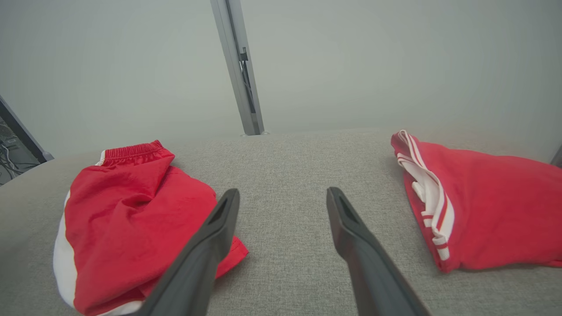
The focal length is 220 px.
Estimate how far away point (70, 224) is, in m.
0.206
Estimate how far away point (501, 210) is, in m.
0.189
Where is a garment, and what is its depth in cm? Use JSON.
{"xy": [131, 236], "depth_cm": 18.4}
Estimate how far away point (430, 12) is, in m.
0.499
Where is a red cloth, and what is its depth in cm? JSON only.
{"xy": [484, 196], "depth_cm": 20.0}
